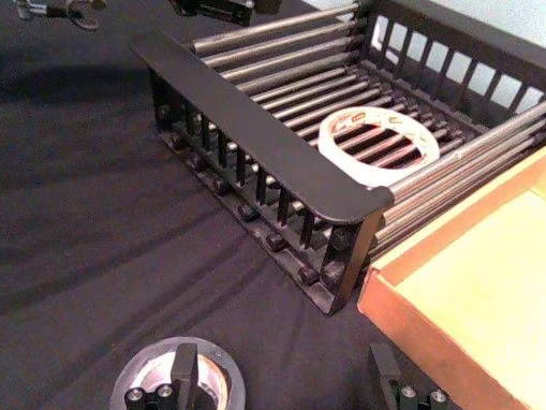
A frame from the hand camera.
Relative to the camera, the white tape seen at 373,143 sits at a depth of thirty-seven centimetres.
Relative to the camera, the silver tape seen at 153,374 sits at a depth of nineteen centimetres.
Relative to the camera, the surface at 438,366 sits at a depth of twenty-one centimetres.
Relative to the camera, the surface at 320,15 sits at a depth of thirty-eight centimetres.
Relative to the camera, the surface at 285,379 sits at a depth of twenty-two centimetres.
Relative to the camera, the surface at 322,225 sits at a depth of twenty-nine centimetres.
